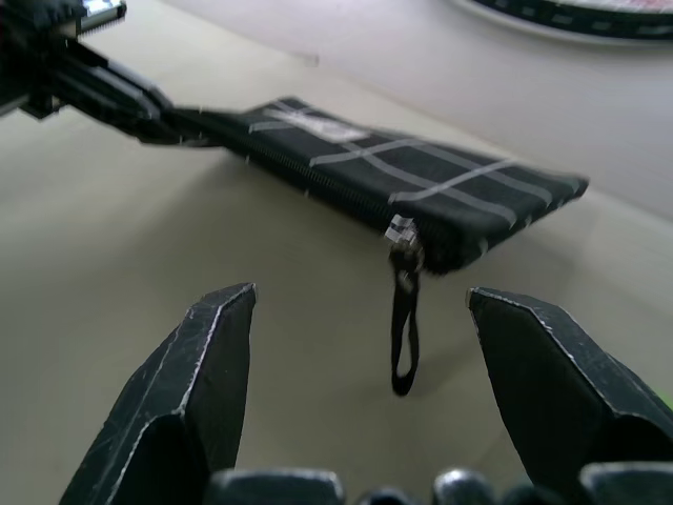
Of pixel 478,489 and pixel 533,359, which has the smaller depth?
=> Pixel 478,489.
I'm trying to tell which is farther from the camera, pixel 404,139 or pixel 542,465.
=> Pixel 404,139.
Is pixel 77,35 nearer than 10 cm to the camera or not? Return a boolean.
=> False
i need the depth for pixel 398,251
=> 11.8 cm.
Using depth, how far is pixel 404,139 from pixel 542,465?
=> 14.4 cm.
